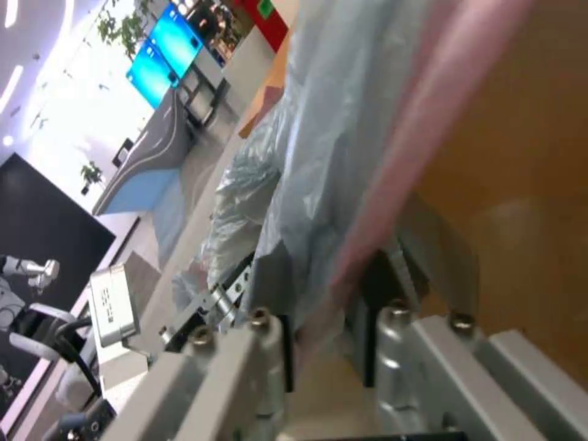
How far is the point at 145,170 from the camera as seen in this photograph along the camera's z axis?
5.283m

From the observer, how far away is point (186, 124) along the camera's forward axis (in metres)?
5.512

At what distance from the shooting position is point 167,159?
5401 mm

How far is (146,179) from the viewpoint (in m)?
5.314

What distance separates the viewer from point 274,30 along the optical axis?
955 millimetres

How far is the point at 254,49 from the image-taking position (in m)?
1.102
